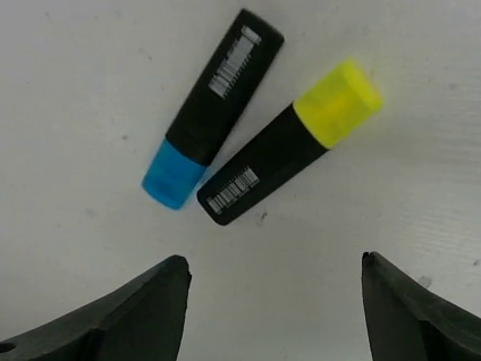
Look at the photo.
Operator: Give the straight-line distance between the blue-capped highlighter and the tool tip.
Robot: 94mm.
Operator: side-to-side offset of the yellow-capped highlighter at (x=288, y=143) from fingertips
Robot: 5mm to the right.
